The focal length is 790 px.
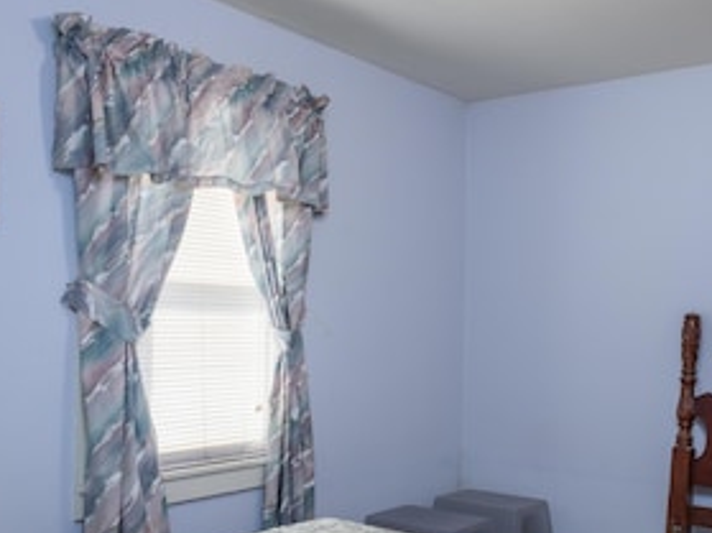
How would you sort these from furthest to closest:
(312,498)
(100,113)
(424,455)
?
(424,455) → (312,498) → (100,113)

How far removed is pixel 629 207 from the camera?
3658 mm

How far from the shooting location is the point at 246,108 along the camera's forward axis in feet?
10.6

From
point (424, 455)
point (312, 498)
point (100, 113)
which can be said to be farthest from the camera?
point (424, 455)

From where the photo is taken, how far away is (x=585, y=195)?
3828mm

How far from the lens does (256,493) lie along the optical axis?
3285 millimetres

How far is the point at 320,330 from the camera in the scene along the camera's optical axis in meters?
3.56

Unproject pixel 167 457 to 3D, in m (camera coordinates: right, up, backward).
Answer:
(-0.67, -0.71, -3.05)

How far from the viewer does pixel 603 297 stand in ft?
12.2

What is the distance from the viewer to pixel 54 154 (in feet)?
9.05

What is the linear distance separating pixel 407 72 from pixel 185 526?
2.29 meters

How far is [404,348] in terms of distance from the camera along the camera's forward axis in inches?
155

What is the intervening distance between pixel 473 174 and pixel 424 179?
1.21ft

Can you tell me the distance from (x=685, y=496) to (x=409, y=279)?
1689 mm

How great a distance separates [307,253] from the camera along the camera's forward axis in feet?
11.3

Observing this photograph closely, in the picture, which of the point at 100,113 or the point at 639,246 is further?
the point at 639,246

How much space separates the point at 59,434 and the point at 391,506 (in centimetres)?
166

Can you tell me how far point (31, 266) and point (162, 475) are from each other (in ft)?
2.71

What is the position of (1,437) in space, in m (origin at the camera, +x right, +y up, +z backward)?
(-1.04, -0.53, -2.61)

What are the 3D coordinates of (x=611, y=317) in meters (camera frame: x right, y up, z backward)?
(1.24, -0.24, -3.68)

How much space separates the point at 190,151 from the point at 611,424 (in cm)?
222

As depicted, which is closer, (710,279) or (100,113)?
(100,113)
